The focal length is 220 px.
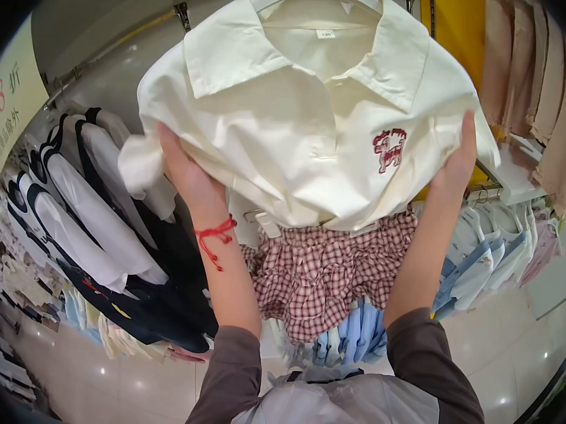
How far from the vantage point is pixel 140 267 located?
0.289 meters

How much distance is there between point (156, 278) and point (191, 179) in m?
0.350

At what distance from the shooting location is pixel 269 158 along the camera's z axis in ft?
0.664

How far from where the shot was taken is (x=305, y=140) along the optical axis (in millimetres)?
202

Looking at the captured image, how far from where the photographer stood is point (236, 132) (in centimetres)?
17.5

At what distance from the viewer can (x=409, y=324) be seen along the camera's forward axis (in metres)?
0.244

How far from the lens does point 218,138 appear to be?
0.565 feet

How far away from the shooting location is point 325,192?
0.224 m

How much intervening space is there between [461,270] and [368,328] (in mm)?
360

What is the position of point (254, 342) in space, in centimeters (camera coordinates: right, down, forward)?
(-4.4, 19.2, 27.8)

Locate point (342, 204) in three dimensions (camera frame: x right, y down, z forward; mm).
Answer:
(62, -8, 221)

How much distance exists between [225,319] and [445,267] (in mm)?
682

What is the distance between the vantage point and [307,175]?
22.3cm

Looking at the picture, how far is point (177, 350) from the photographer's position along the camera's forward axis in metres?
0.800

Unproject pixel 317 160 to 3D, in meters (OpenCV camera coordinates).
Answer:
(0.034, -0.052, 0.214)
